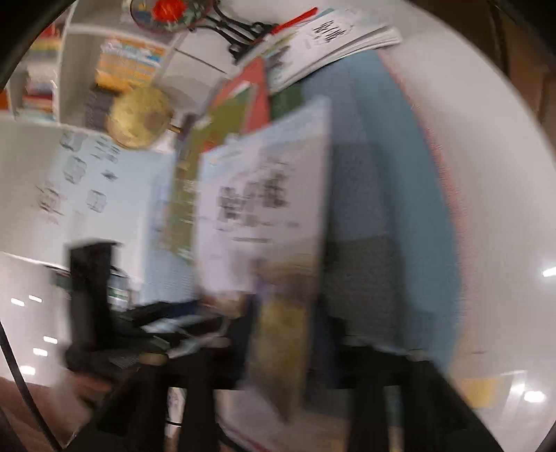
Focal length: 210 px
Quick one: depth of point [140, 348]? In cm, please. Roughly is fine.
12 centimetres

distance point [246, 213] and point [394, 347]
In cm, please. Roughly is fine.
14 centimetres

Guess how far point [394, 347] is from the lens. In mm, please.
101 millimetres

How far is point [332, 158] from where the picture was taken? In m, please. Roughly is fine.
0.15 metres

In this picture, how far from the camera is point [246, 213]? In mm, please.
163 millimetres

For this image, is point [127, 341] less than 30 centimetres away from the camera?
yes

